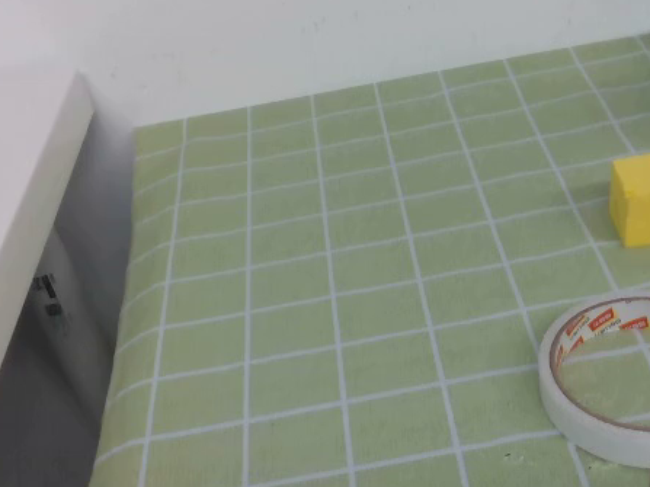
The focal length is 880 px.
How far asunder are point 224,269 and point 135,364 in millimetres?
84

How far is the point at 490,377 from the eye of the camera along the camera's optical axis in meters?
0.427

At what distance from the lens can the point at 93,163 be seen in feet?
2.409

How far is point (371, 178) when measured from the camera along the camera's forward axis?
0.596 meters

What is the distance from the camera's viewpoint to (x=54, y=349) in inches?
30.47

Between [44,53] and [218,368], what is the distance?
32.8 cm

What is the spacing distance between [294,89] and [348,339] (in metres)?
0.291

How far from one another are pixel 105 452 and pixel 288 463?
96 millimetres

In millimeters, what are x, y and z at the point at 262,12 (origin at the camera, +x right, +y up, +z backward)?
(-45, 169, -664)

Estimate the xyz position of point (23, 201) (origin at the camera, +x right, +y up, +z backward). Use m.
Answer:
(-0.175, 0.024, -0.533)

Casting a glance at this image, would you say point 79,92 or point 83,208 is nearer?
point 79,92

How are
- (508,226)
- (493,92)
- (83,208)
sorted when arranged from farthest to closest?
1. (83,208)
2. (493,92)
3. (508,226)

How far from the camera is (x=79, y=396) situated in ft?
2.678

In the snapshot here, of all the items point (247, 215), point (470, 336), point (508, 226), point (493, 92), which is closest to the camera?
point (470, 336)

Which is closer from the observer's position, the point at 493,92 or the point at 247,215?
the point at 247,215

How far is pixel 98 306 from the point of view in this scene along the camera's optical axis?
813 mm

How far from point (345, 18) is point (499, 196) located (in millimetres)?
205

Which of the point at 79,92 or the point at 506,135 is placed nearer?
the point at 506,135

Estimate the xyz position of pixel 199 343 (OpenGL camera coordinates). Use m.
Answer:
(-0.069, -0.055, -0.490)

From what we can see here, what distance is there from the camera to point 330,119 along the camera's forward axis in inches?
26.40

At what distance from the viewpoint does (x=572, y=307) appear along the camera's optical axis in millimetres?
455

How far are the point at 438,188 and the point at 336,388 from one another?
0.595ft

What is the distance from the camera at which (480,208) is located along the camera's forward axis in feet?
1.783
